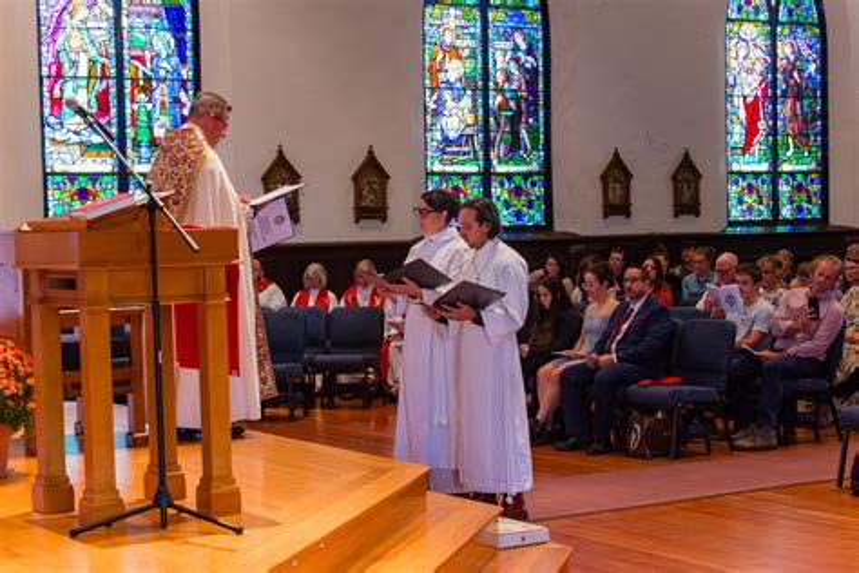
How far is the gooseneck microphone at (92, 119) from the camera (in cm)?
429.3
